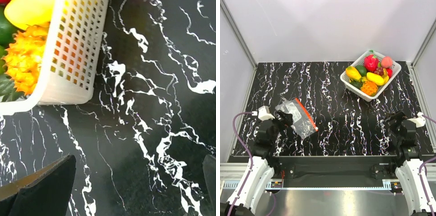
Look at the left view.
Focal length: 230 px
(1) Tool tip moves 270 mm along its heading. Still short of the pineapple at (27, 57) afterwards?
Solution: No
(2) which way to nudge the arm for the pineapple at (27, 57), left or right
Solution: Left
